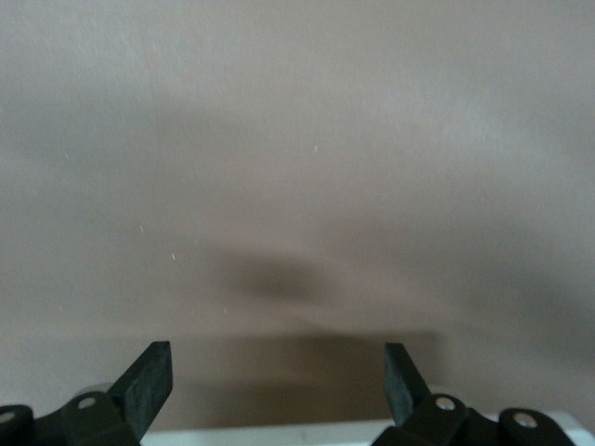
shallower of the spot at (99, 179) and the spot at (196, 405) = the spot at (99, 179)
shallower of the spot at (135, 327) and the spot at (138, 401) = the spot at (138, 401)
camera range to the spot at (309, 148) = 8.1 in
distance from camera to the spot at (512, 155) = 8.2 in
the spot at (152, 208) z distance from camera = 8.5 in
